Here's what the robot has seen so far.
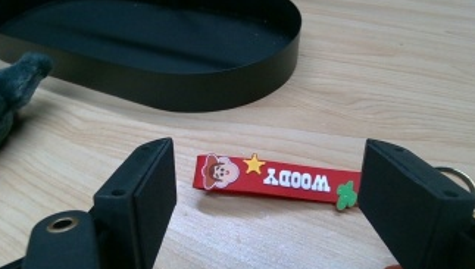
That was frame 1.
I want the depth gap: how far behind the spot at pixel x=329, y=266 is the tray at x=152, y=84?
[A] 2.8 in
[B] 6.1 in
A
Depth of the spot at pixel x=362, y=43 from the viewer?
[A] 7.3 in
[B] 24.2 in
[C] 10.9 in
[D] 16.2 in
C
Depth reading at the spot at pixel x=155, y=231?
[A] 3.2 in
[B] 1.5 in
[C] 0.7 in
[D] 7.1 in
A
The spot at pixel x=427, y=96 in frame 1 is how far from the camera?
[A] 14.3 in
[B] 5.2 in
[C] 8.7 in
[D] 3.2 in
C
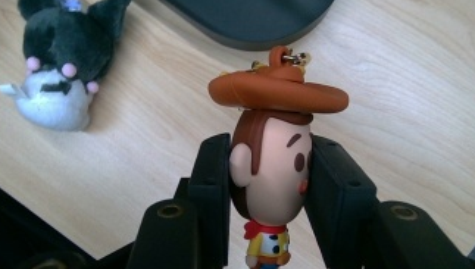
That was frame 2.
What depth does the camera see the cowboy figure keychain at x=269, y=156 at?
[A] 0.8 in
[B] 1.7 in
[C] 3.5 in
C
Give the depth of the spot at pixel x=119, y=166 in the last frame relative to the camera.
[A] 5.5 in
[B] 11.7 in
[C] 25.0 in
B
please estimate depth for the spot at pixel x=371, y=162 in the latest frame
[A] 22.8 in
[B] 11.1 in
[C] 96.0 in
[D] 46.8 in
B
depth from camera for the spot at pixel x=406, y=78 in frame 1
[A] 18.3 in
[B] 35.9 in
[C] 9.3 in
C
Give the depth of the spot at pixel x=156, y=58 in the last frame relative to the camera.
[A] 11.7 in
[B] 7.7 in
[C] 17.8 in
A
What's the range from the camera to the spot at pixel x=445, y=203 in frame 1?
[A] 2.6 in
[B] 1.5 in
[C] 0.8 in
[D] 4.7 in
A
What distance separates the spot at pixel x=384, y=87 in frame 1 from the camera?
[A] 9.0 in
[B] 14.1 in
A
